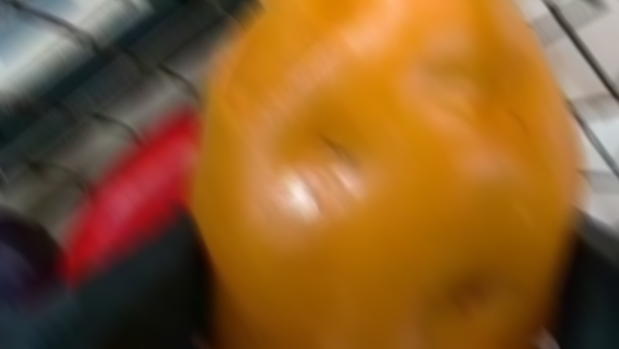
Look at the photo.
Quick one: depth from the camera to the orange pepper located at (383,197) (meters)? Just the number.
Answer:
0.079
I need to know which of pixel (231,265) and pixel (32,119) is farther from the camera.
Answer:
pixel (32,119)
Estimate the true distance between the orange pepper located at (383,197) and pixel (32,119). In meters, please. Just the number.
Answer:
0.177
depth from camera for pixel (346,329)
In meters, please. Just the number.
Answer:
0.084
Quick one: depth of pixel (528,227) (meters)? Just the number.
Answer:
0.084
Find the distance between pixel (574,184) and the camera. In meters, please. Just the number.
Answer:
0.091
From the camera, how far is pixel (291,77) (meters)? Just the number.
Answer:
0.083
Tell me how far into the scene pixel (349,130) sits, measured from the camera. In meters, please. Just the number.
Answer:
0.081
